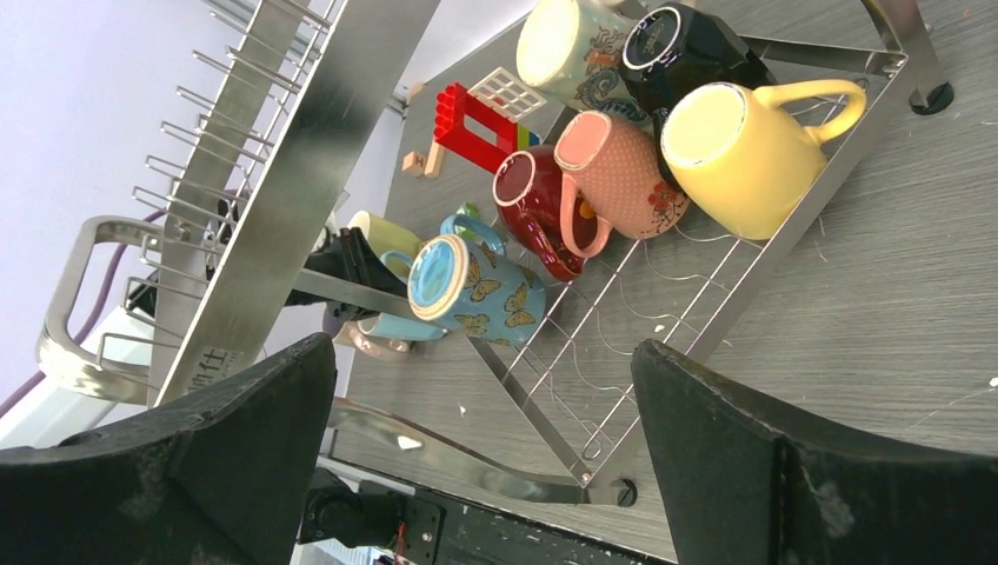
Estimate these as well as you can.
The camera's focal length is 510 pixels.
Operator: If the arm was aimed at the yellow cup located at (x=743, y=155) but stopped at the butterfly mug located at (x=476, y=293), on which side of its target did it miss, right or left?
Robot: Left
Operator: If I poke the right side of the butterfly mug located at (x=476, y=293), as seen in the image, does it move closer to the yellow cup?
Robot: No
